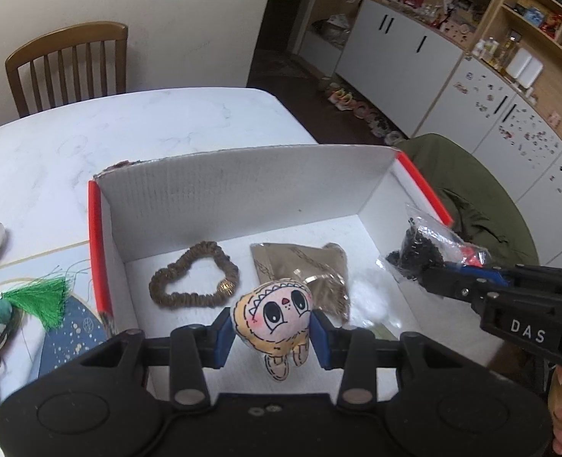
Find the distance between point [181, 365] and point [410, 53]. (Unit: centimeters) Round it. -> 216 centimeters
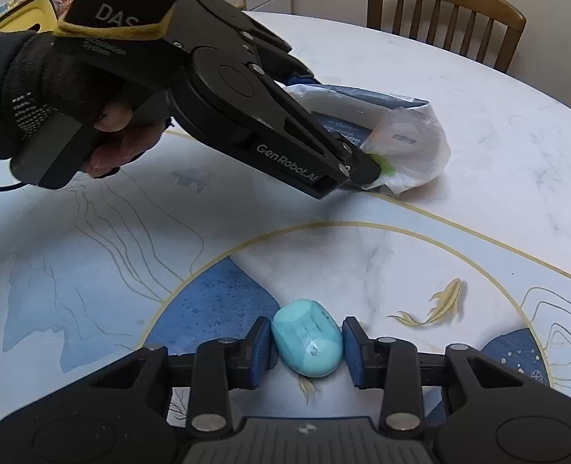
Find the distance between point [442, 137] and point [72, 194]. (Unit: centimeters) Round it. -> 28 centimeters
